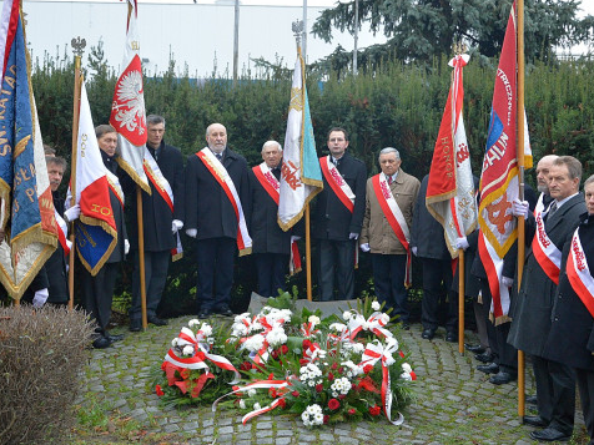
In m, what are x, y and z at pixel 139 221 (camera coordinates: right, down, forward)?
(-1.71, -0.01, 9.11)

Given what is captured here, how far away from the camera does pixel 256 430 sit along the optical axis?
5950mm

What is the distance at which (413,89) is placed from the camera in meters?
10.7

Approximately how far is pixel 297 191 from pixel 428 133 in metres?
1.88

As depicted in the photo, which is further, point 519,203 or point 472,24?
point 472,24

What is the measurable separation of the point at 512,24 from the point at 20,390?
5.00 m

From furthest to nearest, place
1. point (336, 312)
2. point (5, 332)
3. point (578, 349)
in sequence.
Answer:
point (336, 312) → point (578, 349) → point (5, 332)

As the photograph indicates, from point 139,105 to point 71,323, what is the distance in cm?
507

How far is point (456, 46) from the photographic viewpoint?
29.7 ft

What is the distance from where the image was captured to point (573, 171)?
6096 millimetres

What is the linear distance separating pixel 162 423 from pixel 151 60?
27294mm

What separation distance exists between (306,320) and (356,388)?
1313 millimetres

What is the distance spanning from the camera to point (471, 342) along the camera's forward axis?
9203mm

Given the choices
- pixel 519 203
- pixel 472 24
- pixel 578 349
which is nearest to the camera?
pixel 578 349

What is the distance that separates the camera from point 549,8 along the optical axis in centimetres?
1979

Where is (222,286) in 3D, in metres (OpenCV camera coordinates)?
(-0.86, 0.74, 9.77)

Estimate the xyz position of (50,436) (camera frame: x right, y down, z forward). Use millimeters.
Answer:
(-1242, 1082, 4233)

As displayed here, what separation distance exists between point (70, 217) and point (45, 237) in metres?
2.09

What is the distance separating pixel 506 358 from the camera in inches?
306

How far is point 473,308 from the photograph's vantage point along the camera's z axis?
9.29m

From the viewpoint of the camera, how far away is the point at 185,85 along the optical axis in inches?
421

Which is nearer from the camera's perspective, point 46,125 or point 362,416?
point 362,416

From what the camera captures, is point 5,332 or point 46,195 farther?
point 46,195
